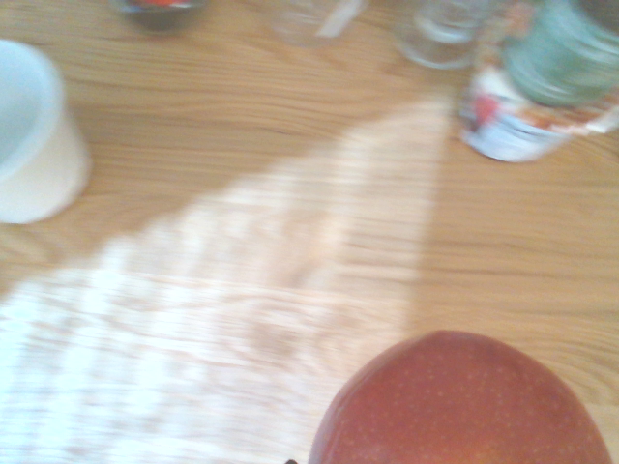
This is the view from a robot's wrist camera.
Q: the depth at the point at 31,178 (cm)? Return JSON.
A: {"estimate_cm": 31.6}
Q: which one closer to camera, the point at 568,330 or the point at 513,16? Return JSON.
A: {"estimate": "point at 513,16"}
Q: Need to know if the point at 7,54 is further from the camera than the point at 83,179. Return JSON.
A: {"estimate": false}
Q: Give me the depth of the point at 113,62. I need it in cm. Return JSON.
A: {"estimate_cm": 39.1}
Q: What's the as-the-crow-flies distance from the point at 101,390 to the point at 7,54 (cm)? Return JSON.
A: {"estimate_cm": 19.3}
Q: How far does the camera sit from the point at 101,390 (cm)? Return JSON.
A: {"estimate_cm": 34.2}
